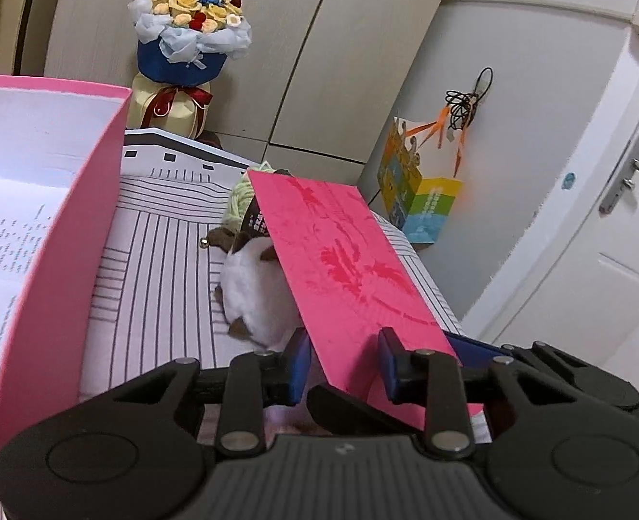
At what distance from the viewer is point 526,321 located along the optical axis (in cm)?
75.2

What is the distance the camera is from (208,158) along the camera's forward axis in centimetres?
47.1

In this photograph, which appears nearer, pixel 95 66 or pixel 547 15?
pixel 547 15

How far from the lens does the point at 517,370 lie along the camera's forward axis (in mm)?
86

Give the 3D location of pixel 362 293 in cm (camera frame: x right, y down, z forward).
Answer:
(2.2, 1.8, 18.6)

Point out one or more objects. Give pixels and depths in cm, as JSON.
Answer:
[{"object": "red envelope", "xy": [339, 263], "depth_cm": 19.5}, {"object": "open pink box", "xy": [63, 245], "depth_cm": 13.4}]

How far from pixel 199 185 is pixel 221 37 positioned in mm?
383

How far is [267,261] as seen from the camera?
0.749 feet

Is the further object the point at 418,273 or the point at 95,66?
the point at 95,66

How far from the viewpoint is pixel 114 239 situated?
0.902 feet

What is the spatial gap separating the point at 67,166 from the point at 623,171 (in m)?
0.89

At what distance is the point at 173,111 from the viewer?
67.1 cm

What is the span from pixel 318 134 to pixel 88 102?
85.3cm

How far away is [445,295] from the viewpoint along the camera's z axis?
2.532ft

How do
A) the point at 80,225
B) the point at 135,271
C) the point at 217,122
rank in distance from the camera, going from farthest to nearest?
the point at 217,122 > the point at 135,271 > the point at 80,225

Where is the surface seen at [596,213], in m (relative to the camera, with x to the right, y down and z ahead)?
(0.573, -0.094, 0.581)

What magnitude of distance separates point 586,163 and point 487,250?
270 mm

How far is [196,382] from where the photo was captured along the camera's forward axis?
9.1cm
